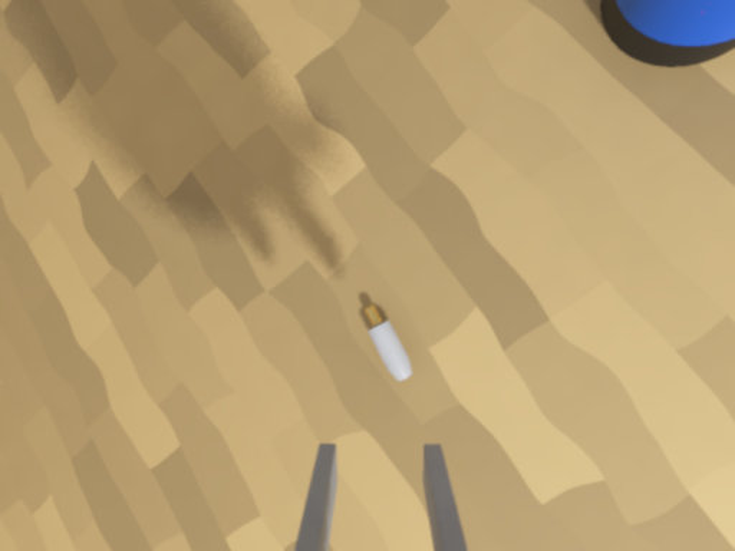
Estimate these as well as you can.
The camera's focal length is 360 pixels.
Relative to the camera, the plug at <389, 346> sits at a depth of 0.178m.
Relative to the camera, the spot at <206, 482> sits at a depth of 0.218m.
Relative to the camera, the spot at <89, 108> sits at a depth of 0.247m.
Relative to the camera, the spot at <0, 9> sits at a depth of 0.272m.
Relative to the camera, the spot at <260, 191> sits at a depth of 0.211m.
